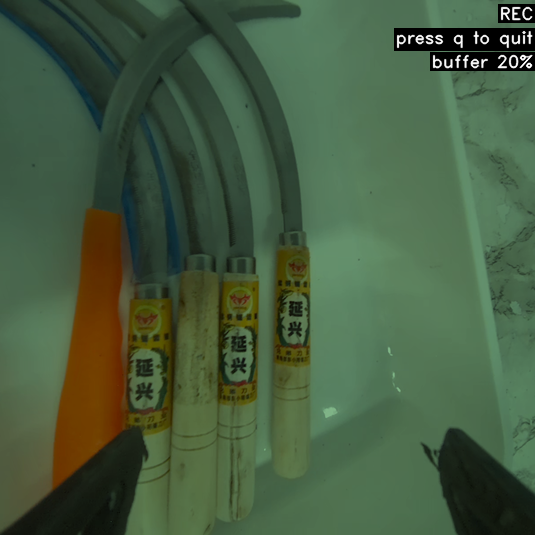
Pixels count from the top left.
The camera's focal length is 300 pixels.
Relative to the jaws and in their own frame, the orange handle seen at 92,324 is 0.09 m to the left, 0.00 m up and 0.06 m forward.
